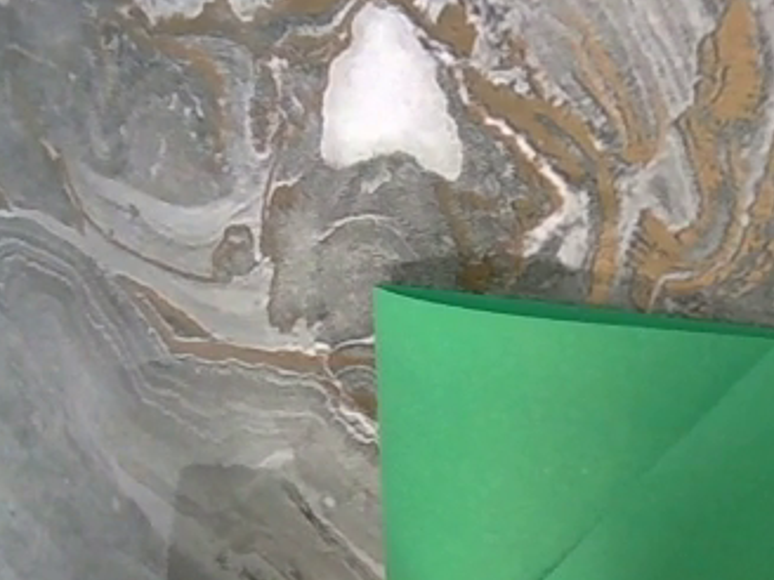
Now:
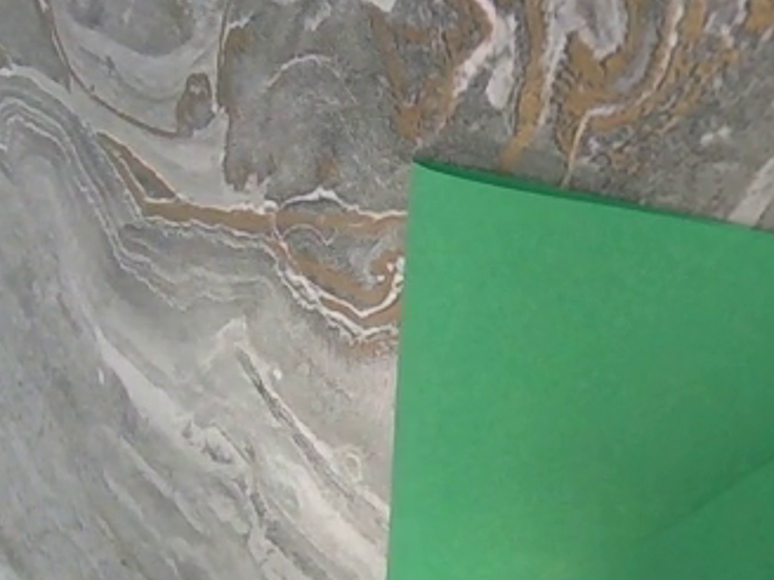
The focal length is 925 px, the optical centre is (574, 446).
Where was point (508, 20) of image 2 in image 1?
[580, 195]
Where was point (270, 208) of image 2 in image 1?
[321, 350]
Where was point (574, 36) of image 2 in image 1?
[648, 212]
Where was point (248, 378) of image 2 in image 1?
[295, 506]
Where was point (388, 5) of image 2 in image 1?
[453, 176]
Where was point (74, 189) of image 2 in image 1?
[86, 326]
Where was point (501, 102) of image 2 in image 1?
[575, 264]
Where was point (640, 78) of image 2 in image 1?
[714, 251]
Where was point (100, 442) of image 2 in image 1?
[113, 568]
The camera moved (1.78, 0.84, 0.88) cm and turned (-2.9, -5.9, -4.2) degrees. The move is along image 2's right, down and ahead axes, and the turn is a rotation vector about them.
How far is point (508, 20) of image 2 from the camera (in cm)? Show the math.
Same point in image 1: (580, 195)
Lens distortion: small
Without the rotation = (580, 195) rotated by (2.9, 5.9, 4.2) degrees = (697, 147)
Shift in x = 697 − 508 = 189 px
Pixels from centre = 697 − 574 = 123 px
Depth = (focal length × move right − pixels from centre × move ahead) / shift = (925 × 1.78 − 123 × 0.88) / 189 = (1646.5 − 108.24) / 189 = 1538.26 / 189 = 8.1 cm
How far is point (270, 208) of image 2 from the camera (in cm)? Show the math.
Same point in image 1: (321, 350)
Lens distortion: small
Without the rotation = (321, 350) rotated by (2.9, 5.9, 4.2) degrees = (429, 290)
Shift in x = 429 − 270 = 159 px
Pixels from centre = 429 − 574 = -145 px
Depth = (focal length × move right − pixels from centre × move ahead) / shift = (925 × 1.78 − (-145) × 0.88) / 159 = (1646.5 − (-127.6)) / 159 = 1774.1 / 159 = 11.2 cm
